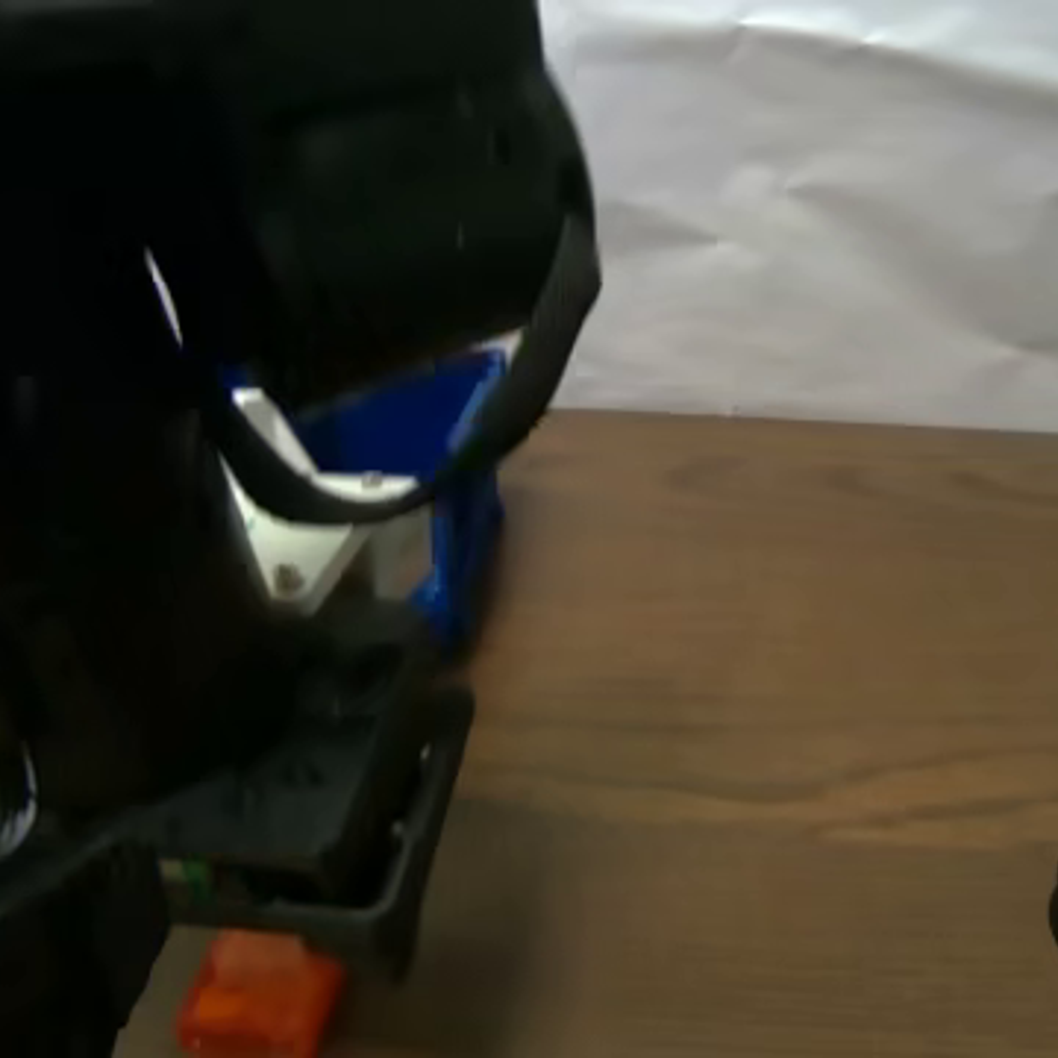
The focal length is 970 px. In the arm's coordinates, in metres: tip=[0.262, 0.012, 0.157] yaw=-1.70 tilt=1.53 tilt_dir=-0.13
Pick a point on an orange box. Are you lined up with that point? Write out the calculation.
Orange box: at (257, 994)
Going straight down, the gripper lands: below the picture
Offset right in the picture ~ -0.093 m
Offset up in the picture ~ 0.081 m
Picture right, in the arm's axes = (cos(yaw), sin(yaw)) = (cos(-1.70), sin(-1.70)) = (-0.129, -0.992)
Picture up, in the arm's axes = (-sin(yaw), cos(yaw)) = (0.992, -0.129)
Move = offset right * picture right + offset up * picture up = -0.093 * (-0.129, -0.992) + 0.081 * (0.992, -0.129) = (0.092, 0.082) m
Goal = tip + move = (0.262, 0.012) + (0.092, 0.082) = (0.354, 0.094) m
Length of the move = sqrt(0.092**2 + 0.082**2) = 0.123 m
Lined up (within 0.02 m)? 0.123 >= 0.02, so no
